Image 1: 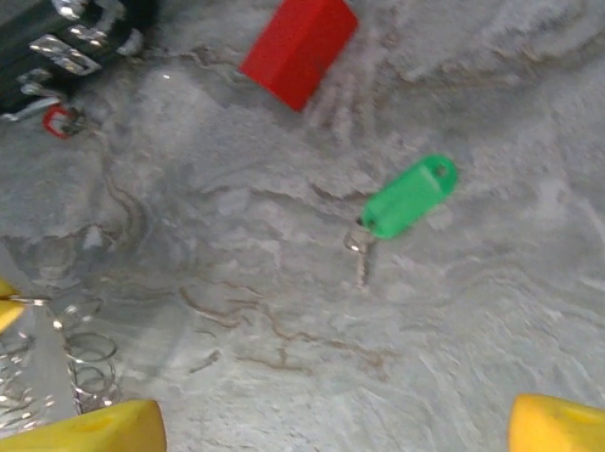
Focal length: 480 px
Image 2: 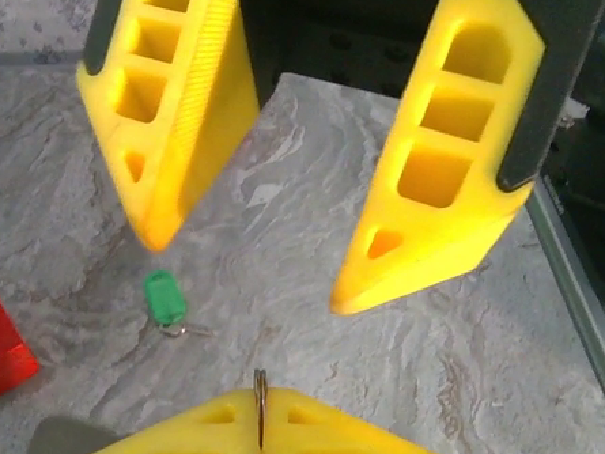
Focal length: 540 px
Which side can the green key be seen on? left
